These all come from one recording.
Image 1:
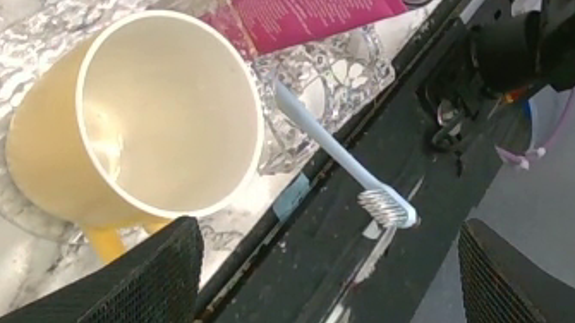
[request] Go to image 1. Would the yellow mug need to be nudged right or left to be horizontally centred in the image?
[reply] right
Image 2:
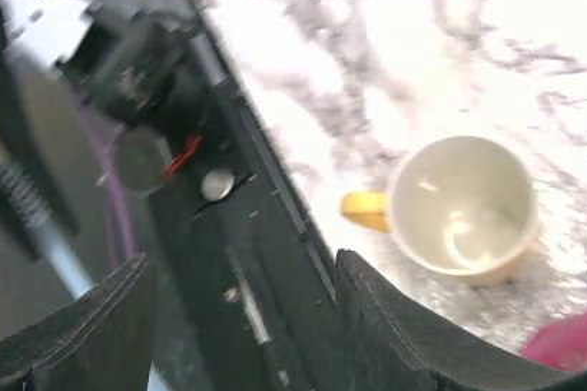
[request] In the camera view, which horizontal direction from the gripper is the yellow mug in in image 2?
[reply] right
